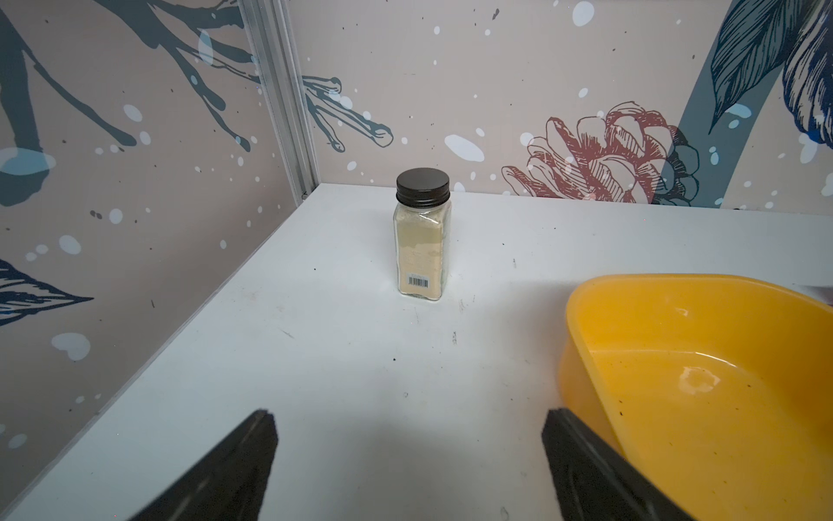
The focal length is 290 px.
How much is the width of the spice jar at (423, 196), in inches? Roughly 1.7 inches.
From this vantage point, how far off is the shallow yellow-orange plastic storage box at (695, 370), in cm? Roughly 20.5 centimeters.
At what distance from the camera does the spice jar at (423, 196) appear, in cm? Roughly 21.3 centimeters.
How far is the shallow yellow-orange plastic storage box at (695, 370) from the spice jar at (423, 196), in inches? Roughly 8.8 inches.
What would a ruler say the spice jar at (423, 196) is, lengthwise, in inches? Roughly 4.2 inches.
